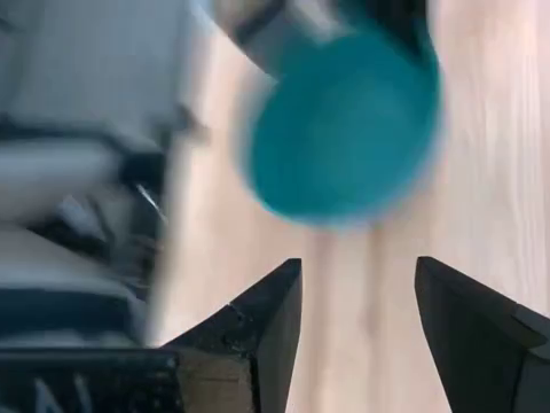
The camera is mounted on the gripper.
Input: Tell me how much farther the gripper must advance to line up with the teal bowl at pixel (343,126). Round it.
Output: 0.16 m
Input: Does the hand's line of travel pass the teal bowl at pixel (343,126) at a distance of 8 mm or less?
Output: no
